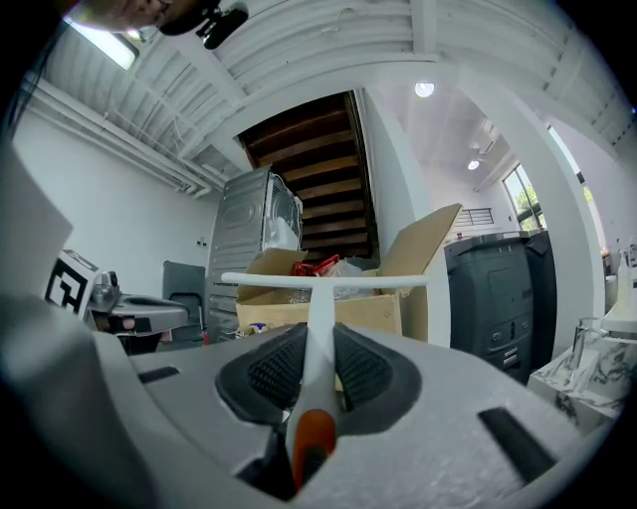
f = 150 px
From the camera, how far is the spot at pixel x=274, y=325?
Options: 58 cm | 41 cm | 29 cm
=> 41 cm
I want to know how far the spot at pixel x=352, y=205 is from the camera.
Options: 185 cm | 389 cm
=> 185 cm
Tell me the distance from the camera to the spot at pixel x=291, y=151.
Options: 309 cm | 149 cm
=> 149 cm
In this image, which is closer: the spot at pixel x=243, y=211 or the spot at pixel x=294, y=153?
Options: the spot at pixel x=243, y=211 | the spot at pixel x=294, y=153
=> the spot at pixel x=243, y=211
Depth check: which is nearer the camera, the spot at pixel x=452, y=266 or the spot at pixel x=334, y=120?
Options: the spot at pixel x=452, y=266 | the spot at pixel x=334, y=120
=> the spot at pixel x=452, y=266
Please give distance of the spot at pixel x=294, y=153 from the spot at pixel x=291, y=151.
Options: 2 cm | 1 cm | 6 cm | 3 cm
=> 6 cm
